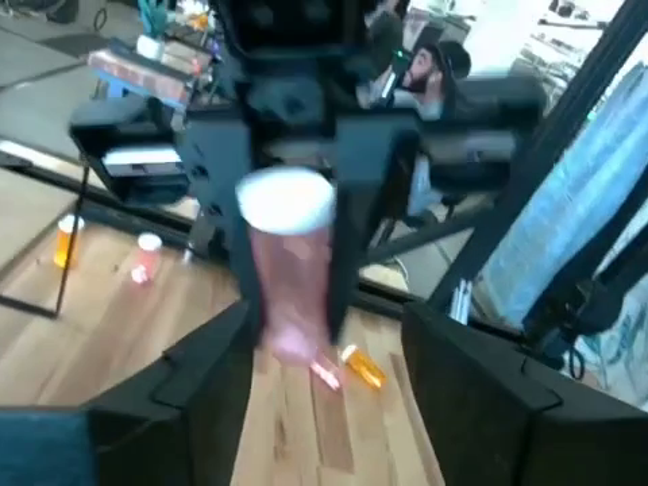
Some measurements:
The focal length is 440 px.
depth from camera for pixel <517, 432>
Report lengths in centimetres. 6.6 cm
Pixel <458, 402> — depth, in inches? 3.2 in
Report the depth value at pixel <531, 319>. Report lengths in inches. 33.8 in
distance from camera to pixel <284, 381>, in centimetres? 50.4 cm
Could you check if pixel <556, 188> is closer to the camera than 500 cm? yes
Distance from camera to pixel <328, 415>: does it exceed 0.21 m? yes
